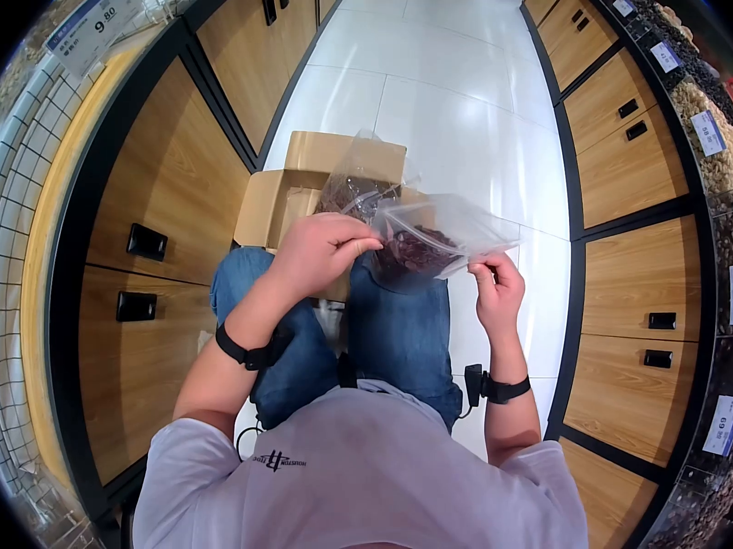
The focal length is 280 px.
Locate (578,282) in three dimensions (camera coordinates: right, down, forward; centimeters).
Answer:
(85.3, 2.3, 90.4)

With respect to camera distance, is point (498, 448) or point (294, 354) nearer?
point (498, 448)

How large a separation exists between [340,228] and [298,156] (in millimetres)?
586

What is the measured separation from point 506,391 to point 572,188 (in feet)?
3.573

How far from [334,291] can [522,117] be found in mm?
1189

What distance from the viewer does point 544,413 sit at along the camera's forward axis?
2.972 ft

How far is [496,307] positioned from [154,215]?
0.578 meters

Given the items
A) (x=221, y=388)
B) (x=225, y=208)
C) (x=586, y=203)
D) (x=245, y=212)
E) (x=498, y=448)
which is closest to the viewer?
(x=221, y=388)

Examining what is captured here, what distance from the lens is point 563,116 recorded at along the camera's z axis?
3.304 feet

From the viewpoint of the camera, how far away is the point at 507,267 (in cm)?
32.7

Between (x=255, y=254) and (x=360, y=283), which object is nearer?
(x=255, y=254)

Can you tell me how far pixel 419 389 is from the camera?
0.482 m

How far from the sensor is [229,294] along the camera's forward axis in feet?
1.420

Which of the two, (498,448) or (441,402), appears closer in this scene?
(498,448)

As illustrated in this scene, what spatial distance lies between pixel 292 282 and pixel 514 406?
36.5cm

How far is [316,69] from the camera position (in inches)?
37.67

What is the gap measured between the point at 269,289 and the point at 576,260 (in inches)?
46.37

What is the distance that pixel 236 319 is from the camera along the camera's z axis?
30.9 cm

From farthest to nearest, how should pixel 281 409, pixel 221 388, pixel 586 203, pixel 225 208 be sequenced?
pixel 586 203, pixel 225 208, pixel 281 409, pixel 221 388

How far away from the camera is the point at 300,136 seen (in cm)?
75.9

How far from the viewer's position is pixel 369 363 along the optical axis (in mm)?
494

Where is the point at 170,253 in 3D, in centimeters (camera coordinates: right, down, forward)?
(-40.4, -4.7, 48.0)

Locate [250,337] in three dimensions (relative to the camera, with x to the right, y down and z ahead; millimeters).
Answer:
(-138, 74, 307)
